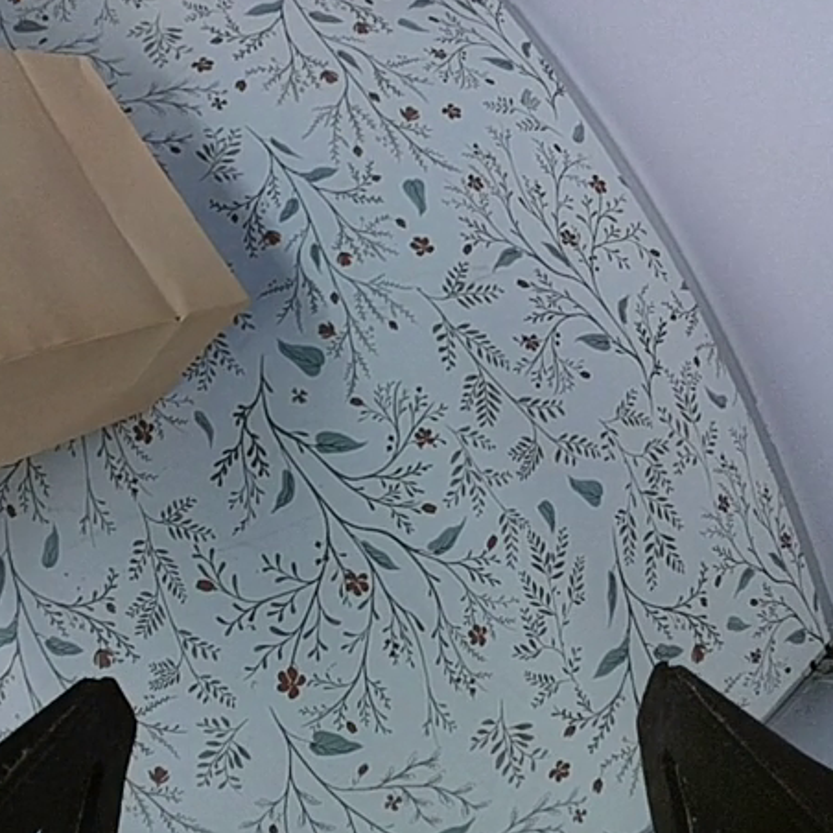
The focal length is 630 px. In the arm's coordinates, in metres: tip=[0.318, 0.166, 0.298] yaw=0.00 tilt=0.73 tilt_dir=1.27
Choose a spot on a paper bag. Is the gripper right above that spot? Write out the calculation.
Paper bag: at (4, 281)
Where the gripper would land: (260, 600)
Offset right in the image ≈ -0.115 m
Offset up in the image ≈ 0.127 m
Image right, in the arm's axes = (cos(yaw), sin(yaw)) = (cos(0.00), sin(0.00)) = (1.000, 0.000)
Image up, in the arm's axes = (-sin(yaw), cos(yaw)) = (0.000, 1.000)
Move = offset right * image right + offset up * image up = -0.115 * (1.000, 0.000) + 0.127 * (0.000, 1.000) = (-0.115, 0.127) m
Goal = tip + move = (0.318, 0.166) + (-0.115, 0.127) = (0.203, 0.293) m
Distance to move = sqrt((-0.115)^2 + 0.127^2) = 0.171 m
Lined up (within 0.02 m)? 0.171 >= 0.02, so no
